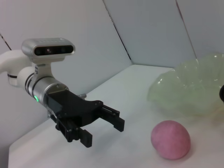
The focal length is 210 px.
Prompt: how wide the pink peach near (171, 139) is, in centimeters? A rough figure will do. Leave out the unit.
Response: 6

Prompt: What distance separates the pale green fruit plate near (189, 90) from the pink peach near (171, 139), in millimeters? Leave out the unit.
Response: 219

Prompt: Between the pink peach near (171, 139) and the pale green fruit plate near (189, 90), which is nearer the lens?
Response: pink peach

